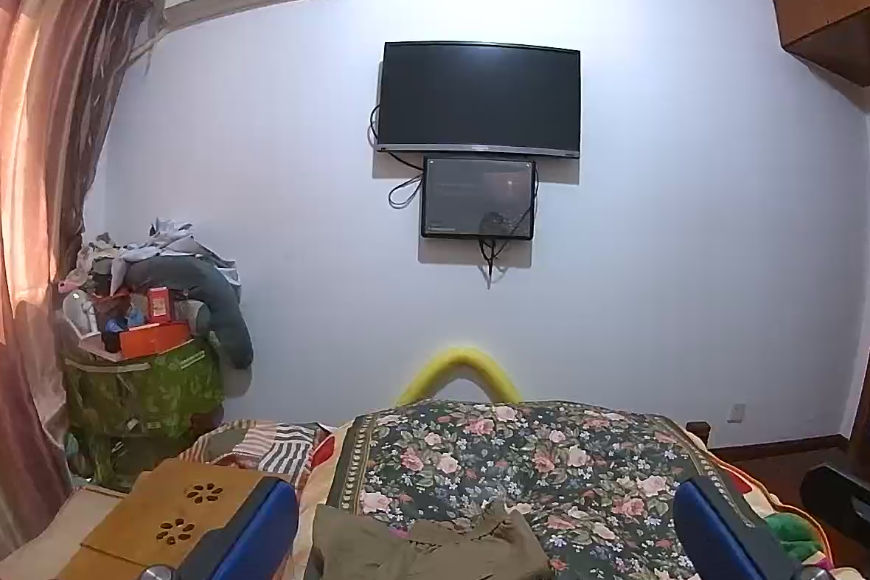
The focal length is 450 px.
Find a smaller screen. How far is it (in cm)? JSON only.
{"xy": [477, 197], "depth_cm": 153.1}
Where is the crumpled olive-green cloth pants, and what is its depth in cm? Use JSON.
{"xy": [422, 568], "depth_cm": 55.2}
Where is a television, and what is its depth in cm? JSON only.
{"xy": [480, 97], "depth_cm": 144.6}
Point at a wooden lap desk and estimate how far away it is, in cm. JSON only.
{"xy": [173, 527], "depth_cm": 62.9}
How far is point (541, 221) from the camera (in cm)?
164.7
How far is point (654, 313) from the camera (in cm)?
176.1
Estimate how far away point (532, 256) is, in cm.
167.7
